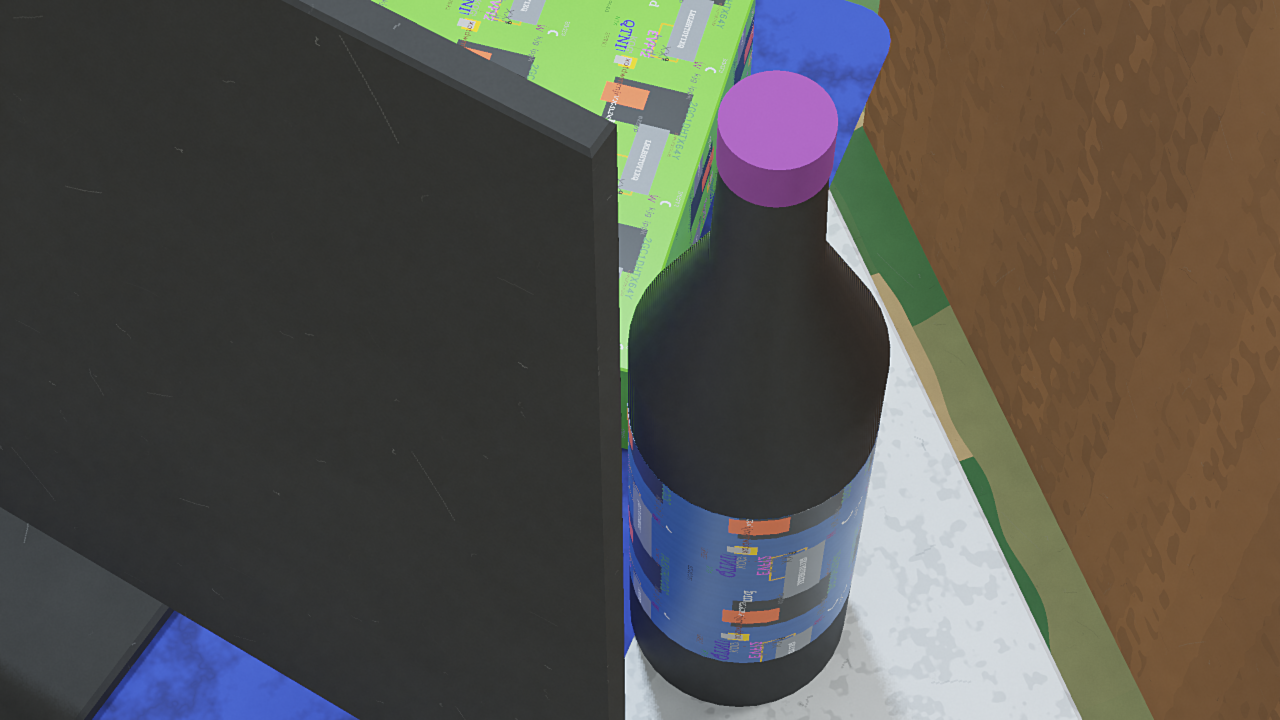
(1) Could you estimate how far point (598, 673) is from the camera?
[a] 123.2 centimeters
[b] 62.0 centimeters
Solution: [b] 62.0 centimeters
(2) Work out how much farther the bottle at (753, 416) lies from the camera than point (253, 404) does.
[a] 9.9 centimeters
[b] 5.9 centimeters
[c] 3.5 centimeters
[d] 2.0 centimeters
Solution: [a] 9.9 centimeters
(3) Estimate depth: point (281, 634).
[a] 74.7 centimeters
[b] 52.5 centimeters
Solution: [a] 74.7 centimeters
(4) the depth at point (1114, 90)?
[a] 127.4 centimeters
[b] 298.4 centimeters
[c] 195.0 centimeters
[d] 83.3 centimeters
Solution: [a] 127.4 centimeters
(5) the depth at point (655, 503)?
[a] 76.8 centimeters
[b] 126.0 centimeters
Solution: [a] 76.8 centimeters
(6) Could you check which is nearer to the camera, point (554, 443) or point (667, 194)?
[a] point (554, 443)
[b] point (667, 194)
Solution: [a] point (554, 443)
